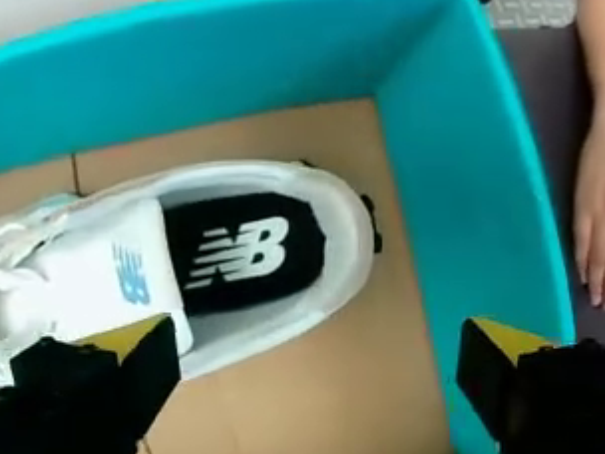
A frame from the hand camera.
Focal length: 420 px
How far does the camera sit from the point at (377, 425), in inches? 10.6
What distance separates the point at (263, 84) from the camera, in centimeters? 21.8
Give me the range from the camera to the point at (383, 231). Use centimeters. 27.7
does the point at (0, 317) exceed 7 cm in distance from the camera yes
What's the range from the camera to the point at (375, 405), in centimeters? 26.9
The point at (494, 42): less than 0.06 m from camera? no
